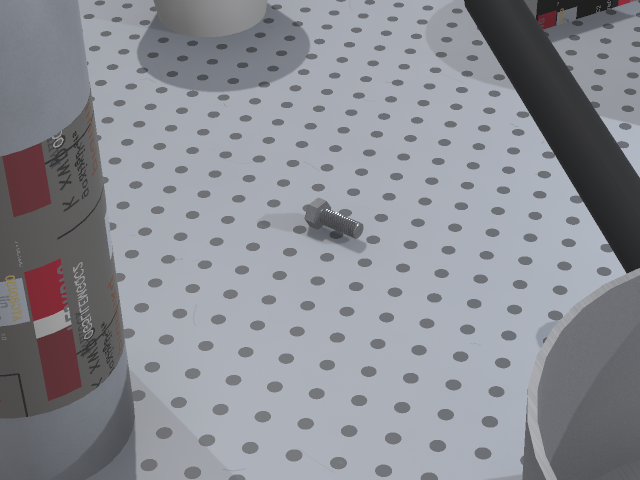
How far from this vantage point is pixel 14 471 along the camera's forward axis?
1.682 feet

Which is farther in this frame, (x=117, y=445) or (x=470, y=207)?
(x=470, y=207)

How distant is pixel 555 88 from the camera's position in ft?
1.747

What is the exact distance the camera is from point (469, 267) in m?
0.625

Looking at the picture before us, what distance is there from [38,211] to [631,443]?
233mm

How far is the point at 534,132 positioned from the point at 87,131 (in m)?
0.315

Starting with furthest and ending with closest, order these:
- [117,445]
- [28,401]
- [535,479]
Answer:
[117,445]
[28,401]
[535,479]

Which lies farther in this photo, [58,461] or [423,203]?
[423,203]

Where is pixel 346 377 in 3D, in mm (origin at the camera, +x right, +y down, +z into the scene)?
(11, 56, 569)

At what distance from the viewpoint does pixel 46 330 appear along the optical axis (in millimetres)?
478

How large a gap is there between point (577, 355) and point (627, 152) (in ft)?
0.836

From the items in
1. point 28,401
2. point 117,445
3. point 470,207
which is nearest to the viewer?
point 28,401

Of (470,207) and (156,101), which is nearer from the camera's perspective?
(470,207)

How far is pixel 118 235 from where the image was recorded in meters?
0.649

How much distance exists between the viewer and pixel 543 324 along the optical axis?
0.593 meters

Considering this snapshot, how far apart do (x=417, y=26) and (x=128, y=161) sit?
20.4 centimetres

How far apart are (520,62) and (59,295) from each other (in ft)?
0.669

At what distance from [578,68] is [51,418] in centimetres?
38.8

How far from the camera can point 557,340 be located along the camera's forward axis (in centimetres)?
44.3

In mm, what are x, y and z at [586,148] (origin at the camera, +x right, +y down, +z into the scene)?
(98, -34, 512)

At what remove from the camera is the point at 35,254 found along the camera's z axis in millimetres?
458

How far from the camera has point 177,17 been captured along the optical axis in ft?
2.605

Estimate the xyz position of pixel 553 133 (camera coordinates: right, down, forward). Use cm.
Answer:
(8.8, -4.0, 52.6)
